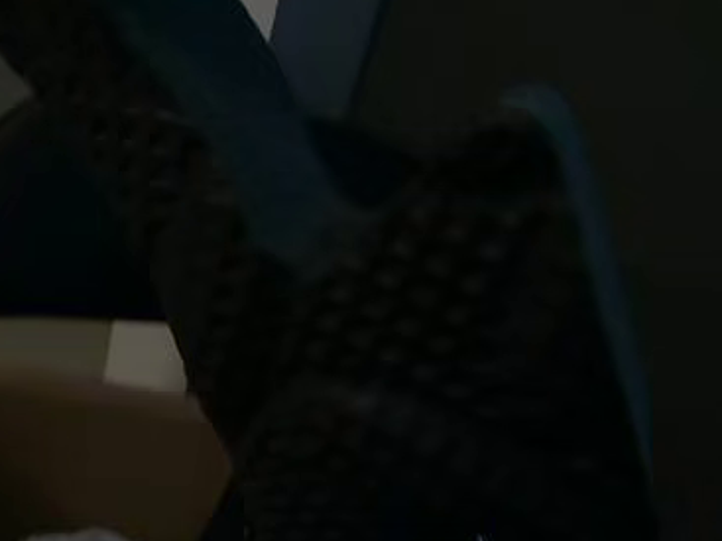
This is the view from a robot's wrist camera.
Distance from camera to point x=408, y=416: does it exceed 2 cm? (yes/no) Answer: Yes.
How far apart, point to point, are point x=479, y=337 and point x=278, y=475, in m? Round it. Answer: 0.02 m.
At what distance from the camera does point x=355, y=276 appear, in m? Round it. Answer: 0.05 m.
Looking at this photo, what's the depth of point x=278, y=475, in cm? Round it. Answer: 6 cm.
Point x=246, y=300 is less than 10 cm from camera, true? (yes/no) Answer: Yes.
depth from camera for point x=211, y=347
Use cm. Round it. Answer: 6 cm.
